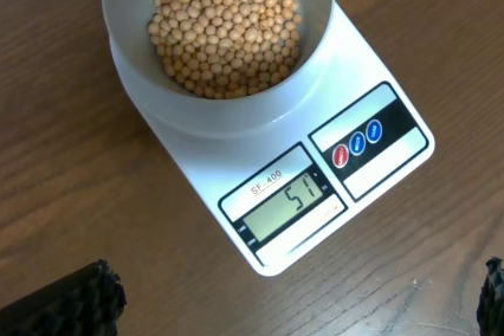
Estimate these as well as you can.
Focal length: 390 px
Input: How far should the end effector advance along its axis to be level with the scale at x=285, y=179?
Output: 5.8 inches.
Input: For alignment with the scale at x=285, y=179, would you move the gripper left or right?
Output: Left.
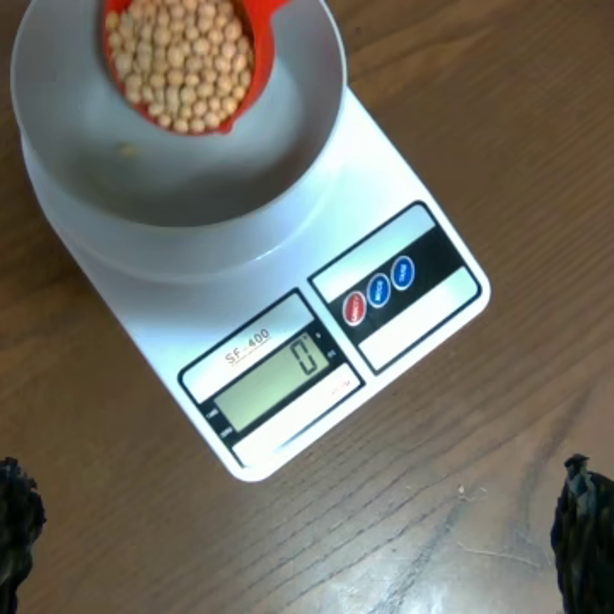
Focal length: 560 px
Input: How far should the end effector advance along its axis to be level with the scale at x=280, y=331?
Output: 5.9 inches.
